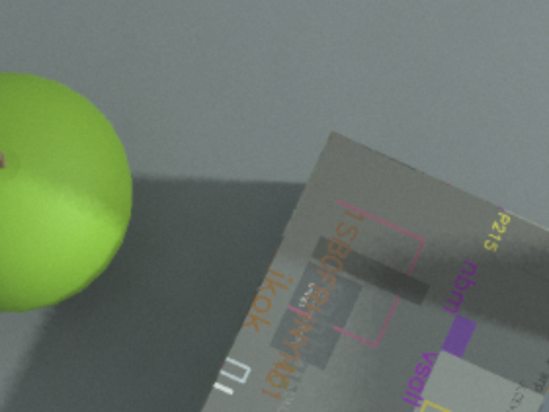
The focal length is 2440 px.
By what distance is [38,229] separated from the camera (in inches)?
28.25

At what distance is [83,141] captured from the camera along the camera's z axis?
727mm

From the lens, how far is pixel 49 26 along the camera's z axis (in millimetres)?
797

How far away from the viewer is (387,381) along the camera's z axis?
707 millimetres

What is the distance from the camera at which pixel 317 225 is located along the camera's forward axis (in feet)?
2.353

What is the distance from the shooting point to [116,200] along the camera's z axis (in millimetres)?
734
